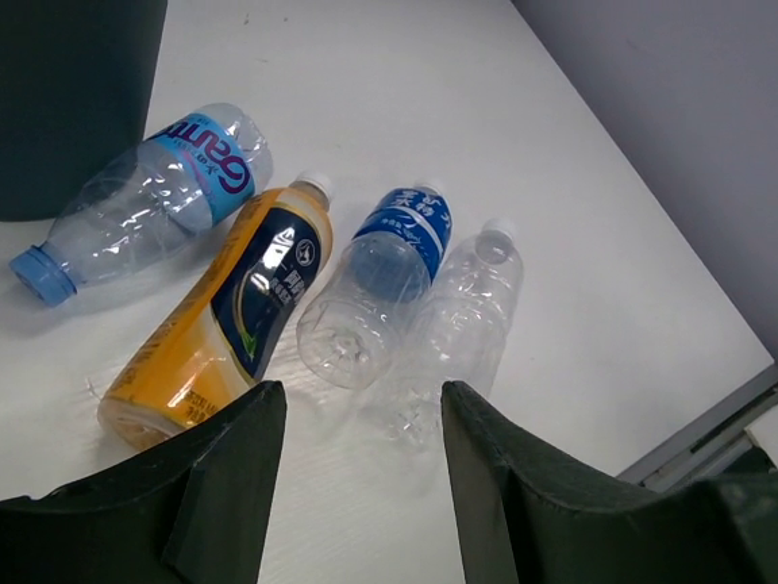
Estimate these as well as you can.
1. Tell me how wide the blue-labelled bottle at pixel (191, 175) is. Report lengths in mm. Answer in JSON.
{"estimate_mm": 59}
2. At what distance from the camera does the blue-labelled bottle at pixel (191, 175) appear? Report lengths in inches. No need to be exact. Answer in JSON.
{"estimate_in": 12}
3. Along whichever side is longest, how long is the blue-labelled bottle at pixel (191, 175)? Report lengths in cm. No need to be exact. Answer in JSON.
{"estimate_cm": 16}
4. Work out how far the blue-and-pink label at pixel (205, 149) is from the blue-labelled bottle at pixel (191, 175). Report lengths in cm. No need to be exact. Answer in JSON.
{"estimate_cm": 2}
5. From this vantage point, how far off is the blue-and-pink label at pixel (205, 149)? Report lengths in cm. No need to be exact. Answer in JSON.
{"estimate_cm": 31}
